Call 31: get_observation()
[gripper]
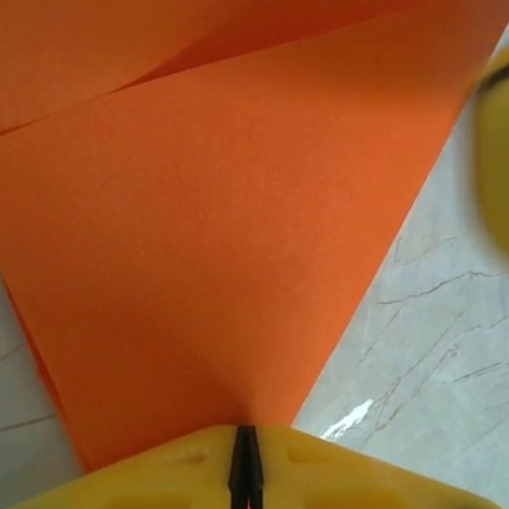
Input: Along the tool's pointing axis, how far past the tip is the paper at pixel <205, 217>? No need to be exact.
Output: 6 millimetres
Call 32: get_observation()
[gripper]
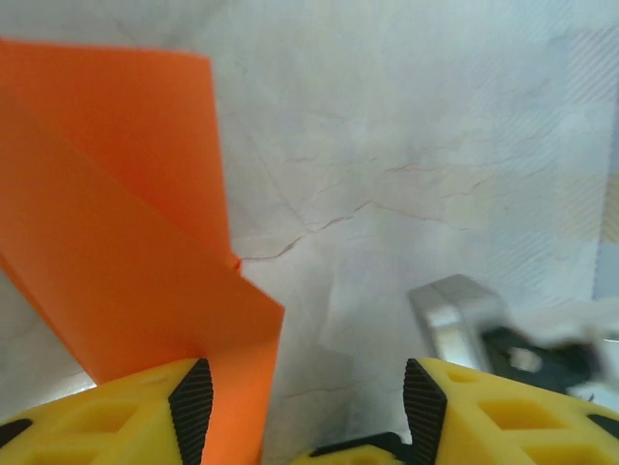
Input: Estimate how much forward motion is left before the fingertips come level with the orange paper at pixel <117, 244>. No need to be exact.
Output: 10 millimetres
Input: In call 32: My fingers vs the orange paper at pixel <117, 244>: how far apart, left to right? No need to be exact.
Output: left 44 millimetres
